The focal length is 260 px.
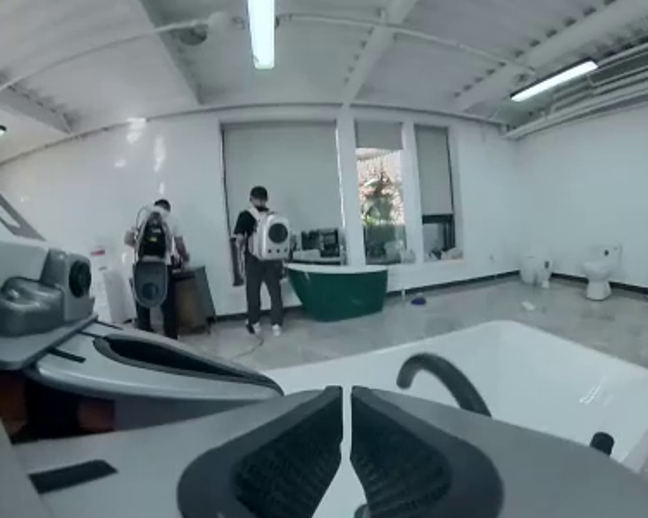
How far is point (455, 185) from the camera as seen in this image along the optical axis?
3.687 metres

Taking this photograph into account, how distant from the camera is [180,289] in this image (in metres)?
2.761

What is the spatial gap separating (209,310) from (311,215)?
5.862 feet

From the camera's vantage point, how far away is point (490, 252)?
3774 mm

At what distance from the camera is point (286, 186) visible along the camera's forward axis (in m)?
3.415

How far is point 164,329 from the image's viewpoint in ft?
8.325

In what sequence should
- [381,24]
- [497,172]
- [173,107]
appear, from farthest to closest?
[497,172] → [173,107] → [381,24]

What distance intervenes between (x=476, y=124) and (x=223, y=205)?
13.277 ft

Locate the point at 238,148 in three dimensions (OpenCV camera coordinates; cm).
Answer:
(-114.1, -145.4, 325.1)

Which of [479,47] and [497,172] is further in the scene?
[497,172]

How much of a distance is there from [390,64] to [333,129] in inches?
46.17

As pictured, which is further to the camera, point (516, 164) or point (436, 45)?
point (516, 164)

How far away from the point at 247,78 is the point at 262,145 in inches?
34.77

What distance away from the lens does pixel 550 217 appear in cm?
321.2

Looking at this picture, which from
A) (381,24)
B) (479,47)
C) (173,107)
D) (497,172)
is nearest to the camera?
(381,24)

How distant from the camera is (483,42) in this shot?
1908 millimetres

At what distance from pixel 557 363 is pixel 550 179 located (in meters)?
3.964

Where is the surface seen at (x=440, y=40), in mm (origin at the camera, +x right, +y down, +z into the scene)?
(987, -1955, 1772)

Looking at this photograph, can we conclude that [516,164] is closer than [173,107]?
No

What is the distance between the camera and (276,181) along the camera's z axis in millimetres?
3385

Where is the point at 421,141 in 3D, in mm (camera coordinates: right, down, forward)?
(1469, -1812, 3627)

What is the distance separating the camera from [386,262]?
3.743 meters

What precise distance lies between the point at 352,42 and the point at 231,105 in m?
1.623
